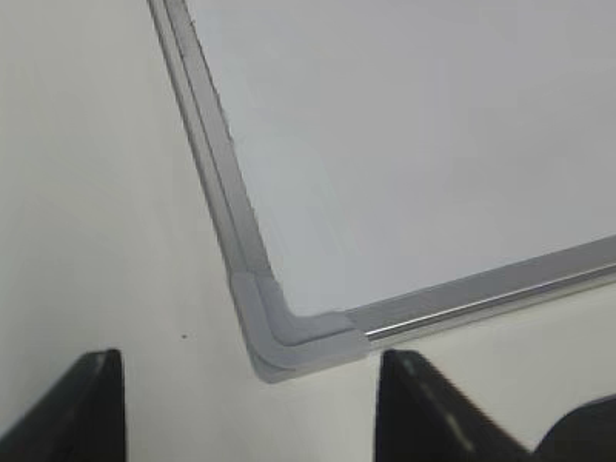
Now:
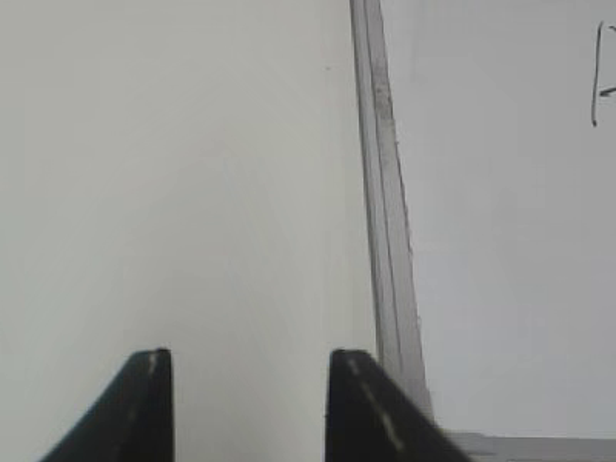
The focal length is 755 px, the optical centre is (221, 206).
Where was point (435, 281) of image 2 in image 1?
[261, 165]
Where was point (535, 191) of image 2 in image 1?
[341, 41]
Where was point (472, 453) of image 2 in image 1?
[330, 333]
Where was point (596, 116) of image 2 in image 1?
out of view
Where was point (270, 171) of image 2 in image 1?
[65, 87]
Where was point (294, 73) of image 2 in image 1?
out of view
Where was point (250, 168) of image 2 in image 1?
[42, 89]
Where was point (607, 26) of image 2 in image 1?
out of view
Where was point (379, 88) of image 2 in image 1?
out of view
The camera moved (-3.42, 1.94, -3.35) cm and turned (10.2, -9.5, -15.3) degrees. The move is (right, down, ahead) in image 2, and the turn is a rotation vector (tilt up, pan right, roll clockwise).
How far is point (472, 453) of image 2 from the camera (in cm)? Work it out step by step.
Same point in image 1: (330, 333)
Lens distortion: small
Corrected for the turn = (330, 333) rotated by (-10.2, 9.5, 15.3) degrees = (410, 528)
Shift in y = 528 - 453 = 75 px
Pixels from centre = 528 - 206 = 322 px
Depth = (focal length * move down - pixels from centre * move ahead) / shift = (755 * 1.94 - 322 * (-3.35)) / 75 = (1464.7 - (-1078.7)) / 75 = 2543.4 / 75 = 33.9 cm
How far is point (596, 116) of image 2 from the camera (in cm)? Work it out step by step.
Same point in image 1: out of view, so can't triangulate
Depth by eye ≈ 44.3 cm
